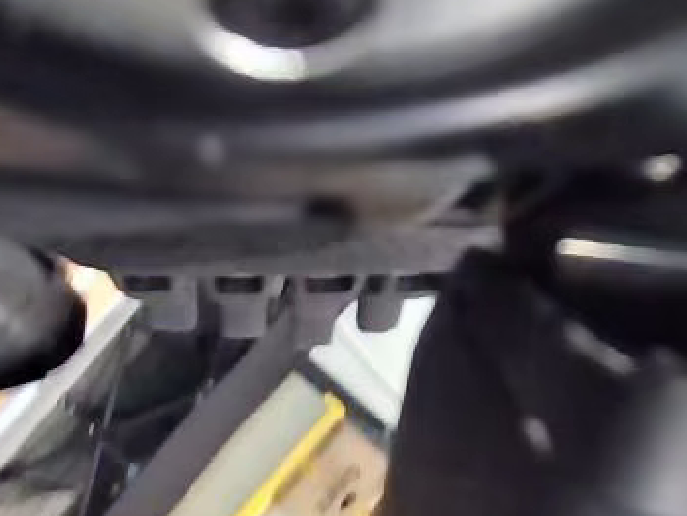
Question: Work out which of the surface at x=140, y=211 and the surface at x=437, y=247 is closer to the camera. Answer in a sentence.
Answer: Pretty sure it's the surface at x=140, y=211.

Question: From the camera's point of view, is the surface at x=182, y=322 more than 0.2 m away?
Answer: No.

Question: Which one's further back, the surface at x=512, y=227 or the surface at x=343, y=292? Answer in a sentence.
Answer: The surface at x=343, y=292 is farther.

